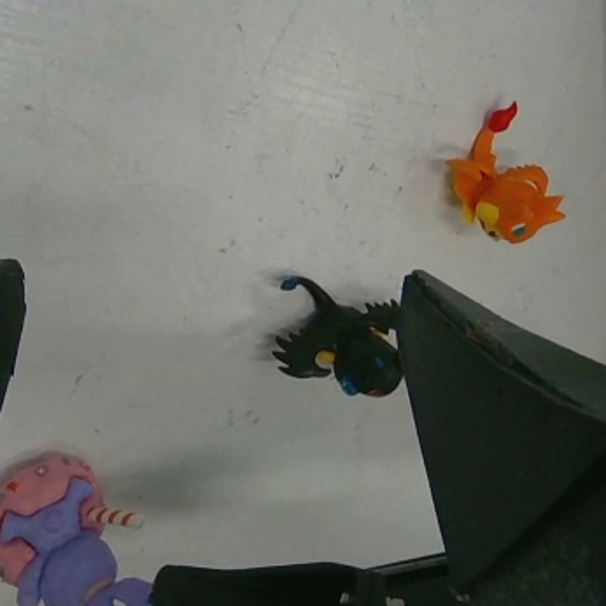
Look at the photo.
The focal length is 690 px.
If the camera were pointing due south, would the black winged toy at (x=342, y=342) be east or west of the orange winged toy at (x=508, y=202)?
Options: east | west
Answer:
east
Would a gripper starting at the right edge of the image have less or more risk of hitting the orange winged toy at (x=508, y=202) than one at the left edge?
Options: less | more
Answer:
more
